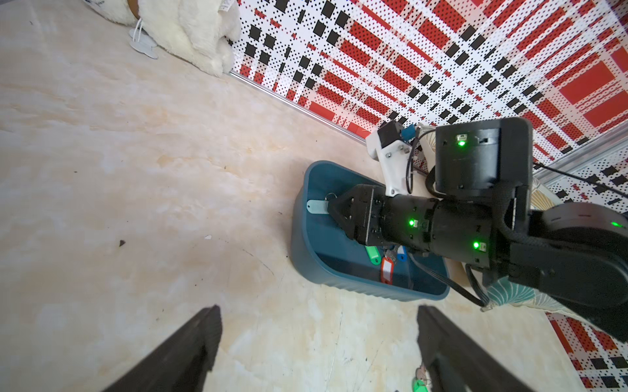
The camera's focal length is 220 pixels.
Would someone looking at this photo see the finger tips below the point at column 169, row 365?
no
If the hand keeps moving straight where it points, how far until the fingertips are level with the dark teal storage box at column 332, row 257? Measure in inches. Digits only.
7.3
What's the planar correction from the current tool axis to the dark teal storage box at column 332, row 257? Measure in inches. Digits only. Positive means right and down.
(+0.9, +5.4)
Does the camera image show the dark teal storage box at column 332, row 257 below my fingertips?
no
